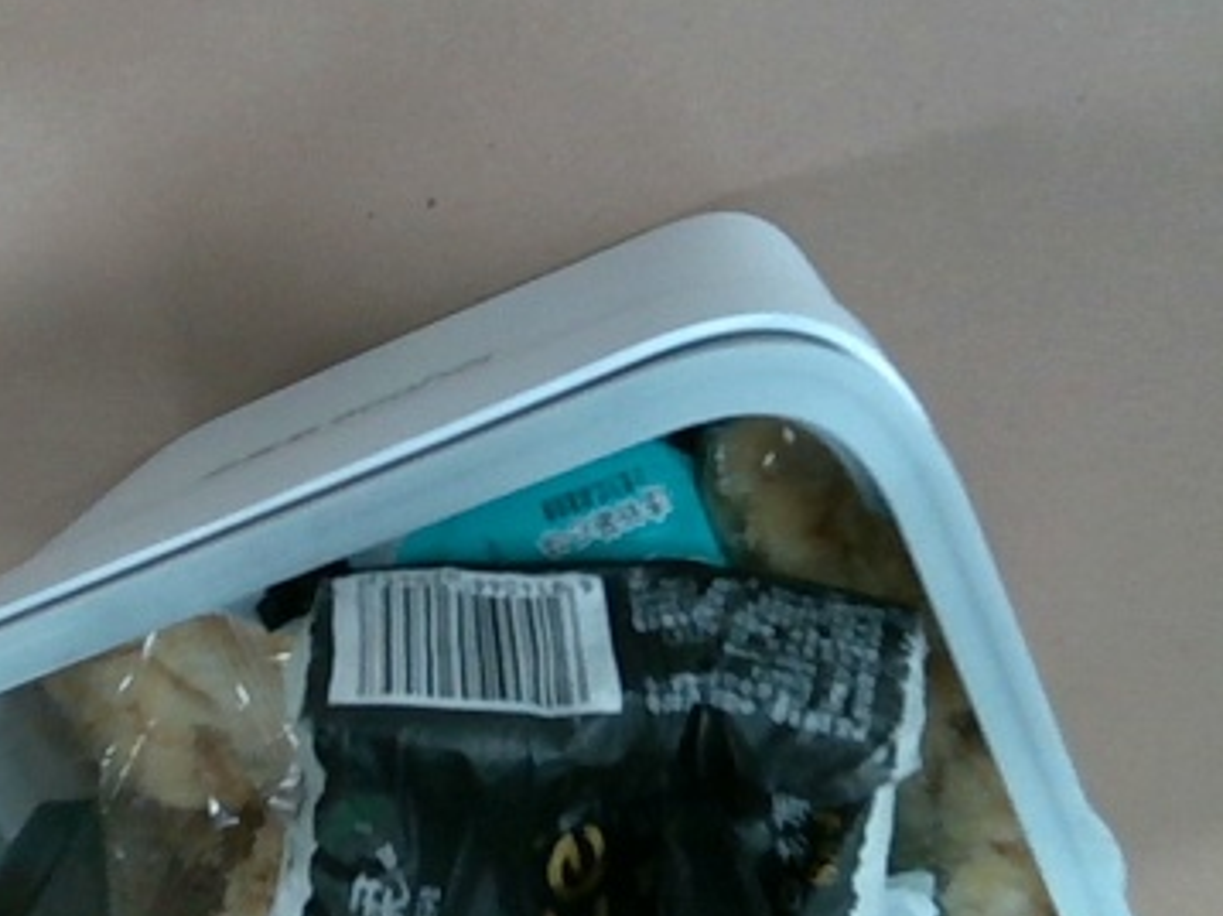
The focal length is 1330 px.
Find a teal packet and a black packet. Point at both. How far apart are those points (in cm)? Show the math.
Teal packet: at (633, 507), depth ≈ 16.9 cm
Black packet: at (510, 729), depth ≈ 15.4 cm
Offset across the image ≈ 2.9 cm
Depth offset = 16.9 − 15.4 = 1.5 cm
Total distance = √(offset across the image² + depth offset²) = √(2.9² + 1.5²) = 3.3 cm
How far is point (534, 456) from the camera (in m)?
0.146
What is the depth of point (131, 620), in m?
0.161
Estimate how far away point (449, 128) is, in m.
0.259
